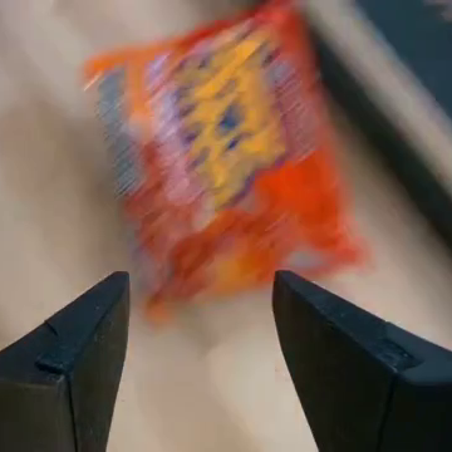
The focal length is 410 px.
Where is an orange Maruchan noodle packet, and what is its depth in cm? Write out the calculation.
Pixel: (212, 108)
Edge pixels: (190, 35), (258, 284)
Span in pixels = sqrt((258 - 190)**2 + (284 - 35)**2) = 258 px
Actual span ~ 13.4 cm
Distance from the camera = focal length * actual span / span in pixels = 410 * 13.4 / 258 = 21.3 cm
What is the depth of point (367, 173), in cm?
22.3
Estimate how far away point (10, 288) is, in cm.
23.7
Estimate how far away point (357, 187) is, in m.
0.22
